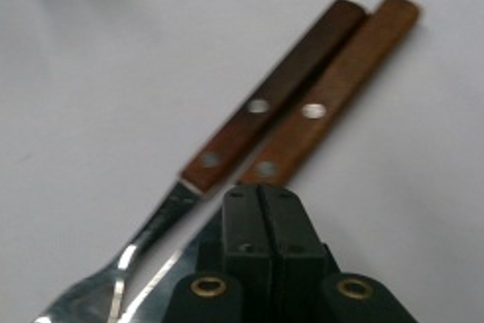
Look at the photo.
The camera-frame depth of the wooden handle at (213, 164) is 14.4 centimeters.
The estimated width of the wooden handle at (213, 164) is 1.2 centimeters.
